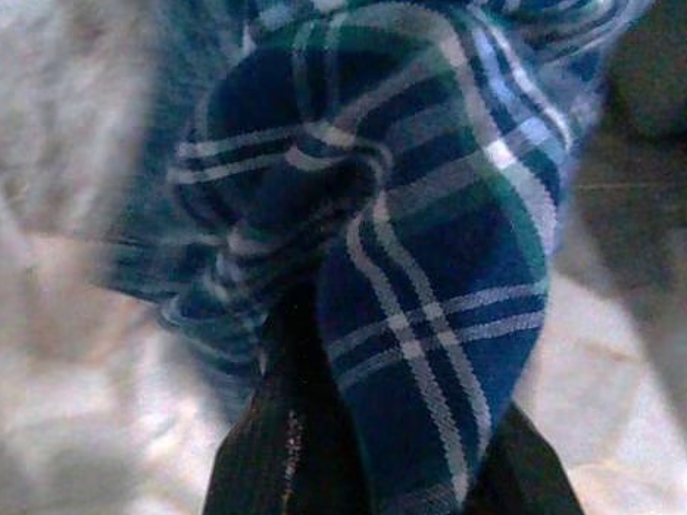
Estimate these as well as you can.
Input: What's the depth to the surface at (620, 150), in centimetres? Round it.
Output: ~95 cm
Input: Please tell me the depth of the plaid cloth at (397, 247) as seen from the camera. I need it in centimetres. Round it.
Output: ~6 cm
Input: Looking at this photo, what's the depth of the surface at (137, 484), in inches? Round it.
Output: ~29 in
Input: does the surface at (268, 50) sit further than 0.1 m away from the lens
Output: no
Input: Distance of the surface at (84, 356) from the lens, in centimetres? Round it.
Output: ~82 cm
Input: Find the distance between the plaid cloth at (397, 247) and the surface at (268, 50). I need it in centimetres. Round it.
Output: ~3 cm
